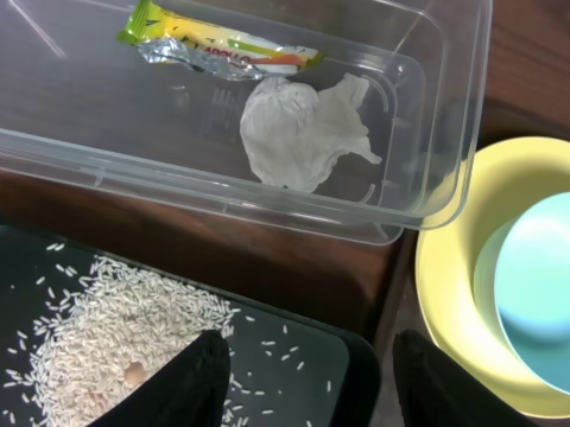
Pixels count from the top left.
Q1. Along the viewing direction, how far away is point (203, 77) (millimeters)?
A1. about 275 mm

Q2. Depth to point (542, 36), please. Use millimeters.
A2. about 297 mm

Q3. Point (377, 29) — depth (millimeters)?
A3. about 263 mm

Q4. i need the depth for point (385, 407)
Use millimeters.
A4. about 250 mm

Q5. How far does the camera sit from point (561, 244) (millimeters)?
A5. about 262 mm

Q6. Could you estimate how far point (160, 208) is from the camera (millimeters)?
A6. about 265 mm

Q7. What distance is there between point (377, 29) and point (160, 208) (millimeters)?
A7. about 193 mm

